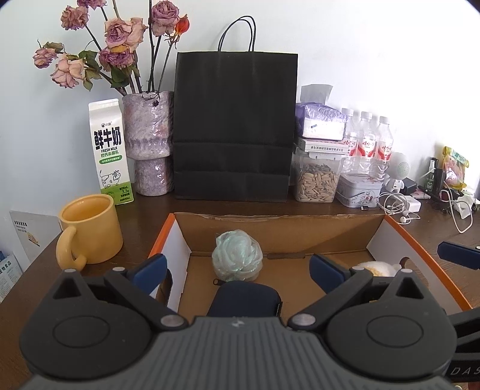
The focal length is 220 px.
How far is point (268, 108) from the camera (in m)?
0.421
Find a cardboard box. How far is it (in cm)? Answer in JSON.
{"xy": [352, 240], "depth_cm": 32.0}
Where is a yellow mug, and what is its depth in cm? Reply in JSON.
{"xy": [90, 236], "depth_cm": 26.0}
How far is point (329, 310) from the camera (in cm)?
6.3
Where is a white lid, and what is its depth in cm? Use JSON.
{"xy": [357, 180], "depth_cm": 47.5}
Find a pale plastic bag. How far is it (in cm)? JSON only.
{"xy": [237, 256], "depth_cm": 24.9}
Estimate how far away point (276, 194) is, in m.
0.493
